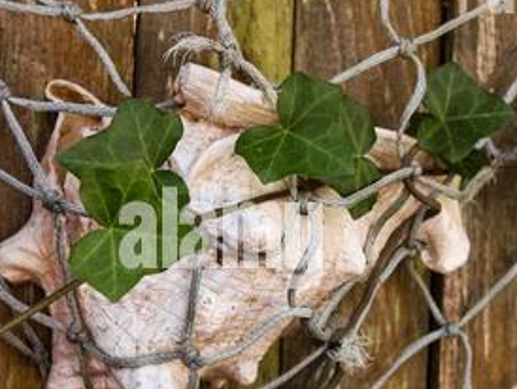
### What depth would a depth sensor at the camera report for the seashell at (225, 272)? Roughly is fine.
36 inches.

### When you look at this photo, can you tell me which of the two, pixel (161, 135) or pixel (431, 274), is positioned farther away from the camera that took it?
Pixel (431, 274).

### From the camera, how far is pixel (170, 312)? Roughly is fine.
36 inches.

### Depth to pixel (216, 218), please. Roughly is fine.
35 inches.

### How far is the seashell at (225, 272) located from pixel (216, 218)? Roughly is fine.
1 inch.

